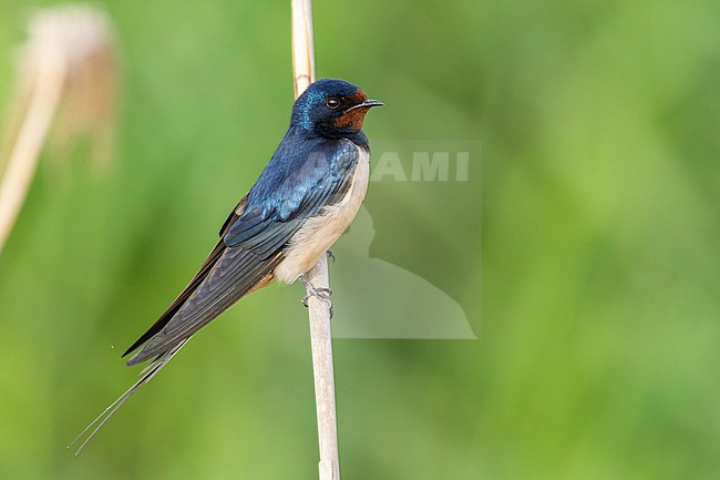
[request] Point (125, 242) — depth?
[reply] 0.666 m
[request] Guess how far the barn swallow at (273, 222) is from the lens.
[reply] 0.565 m
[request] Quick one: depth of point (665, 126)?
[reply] 0.691 m
